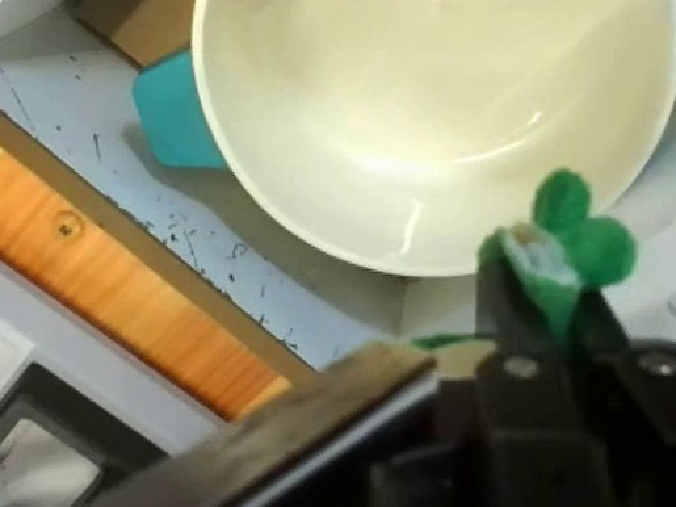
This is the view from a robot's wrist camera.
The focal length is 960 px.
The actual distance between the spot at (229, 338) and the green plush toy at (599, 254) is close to 5 inches.
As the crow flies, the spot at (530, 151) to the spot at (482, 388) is 7 inches.
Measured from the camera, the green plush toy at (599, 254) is 6 inches away.
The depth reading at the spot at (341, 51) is 12 inches.
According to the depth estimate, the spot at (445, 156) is 12 inches from the camera.
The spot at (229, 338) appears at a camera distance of 10 inches.
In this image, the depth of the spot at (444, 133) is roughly 12 inches.
